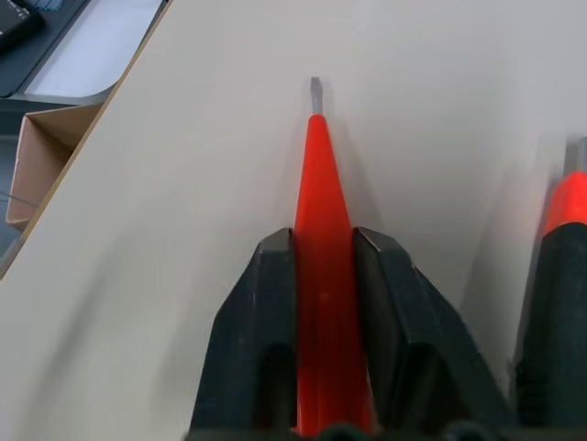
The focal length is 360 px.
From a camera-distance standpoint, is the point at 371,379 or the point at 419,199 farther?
the point at 419,199

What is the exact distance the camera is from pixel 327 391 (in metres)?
0.077

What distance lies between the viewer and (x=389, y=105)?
0.383ft

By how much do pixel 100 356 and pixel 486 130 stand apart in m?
0.127

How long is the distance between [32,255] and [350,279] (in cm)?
9.6

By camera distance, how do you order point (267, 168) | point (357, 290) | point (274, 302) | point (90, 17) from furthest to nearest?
point (90, 17), point (267, 168), point (357, 290), point (274, 302)

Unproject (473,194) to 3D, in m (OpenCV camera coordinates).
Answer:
(0.051, -0.008, 0.100)

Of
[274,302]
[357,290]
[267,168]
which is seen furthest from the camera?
[267,168]

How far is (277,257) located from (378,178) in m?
0.044

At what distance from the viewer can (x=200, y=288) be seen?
0.318 feet

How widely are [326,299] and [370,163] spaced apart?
0.045 meters

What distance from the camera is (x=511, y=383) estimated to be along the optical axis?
79 mm

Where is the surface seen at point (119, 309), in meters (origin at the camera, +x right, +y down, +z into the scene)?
(-0.047, 0.024, 0.098)

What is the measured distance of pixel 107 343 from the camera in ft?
0.310

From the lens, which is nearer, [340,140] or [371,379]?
[371,379]

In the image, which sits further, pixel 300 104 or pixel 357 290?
pixel 300 104

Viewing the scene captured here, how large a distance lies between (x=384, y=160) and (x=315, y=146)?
2.1 centimetres

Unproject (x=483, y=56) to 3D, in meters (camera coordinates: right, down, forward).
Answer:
(0.066, -0.057, 0.122)

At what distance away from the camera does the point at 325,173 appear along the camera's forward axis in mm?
103

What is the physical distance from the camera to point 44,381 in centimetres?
9.2

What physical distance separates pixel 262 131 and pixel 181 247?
1.77 inches

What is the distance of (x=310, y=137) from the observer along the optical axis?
10.8cm

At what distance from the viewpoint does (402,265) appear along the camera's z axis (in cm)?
7.5
